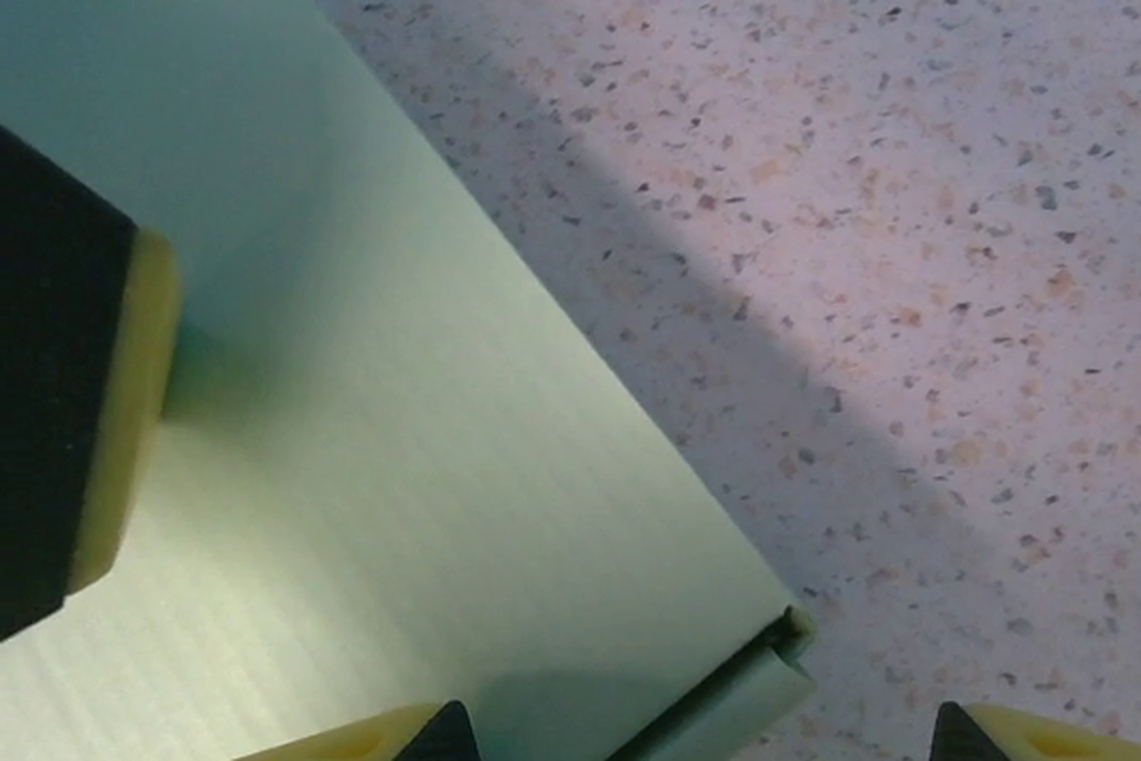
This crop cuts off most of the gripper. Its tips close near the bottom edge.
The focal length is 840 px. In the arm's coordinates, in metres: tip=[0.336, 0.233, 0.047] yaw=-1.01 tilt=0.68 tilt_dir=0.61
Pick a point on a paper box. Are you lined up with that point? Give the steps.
Paper box: pixel (385, 449)
Spot straight below the gripper: (701, 738)
Gap right in the image: about -0.038 m
Gap up in the image: about 0.035 m
Image right, in the arm's axes = (cos(yaw), sin(yaw)) = (cos(-1.01), sin(-1.01)) = (0.532, -0.847)
Image up, in the arm's axes = (-sin(yaw), cos(yaw)) = (0.847, 0.532)
Move = gap right * image right + gap up * image up = -0.038 * (0.532, -0.847) + 0.035 * (0.847, 0.532) = (0.009, 0.051) m
New position = tip + move = (0.336, 0.233) + (0.009, 0.051) = (0.345, 0.284) m
Length of the move = sqrt(0.009^2 + 0.051^2) = 0.052 m
Lined up (within 0.02 m)? 0.052 >= 0.02, so no
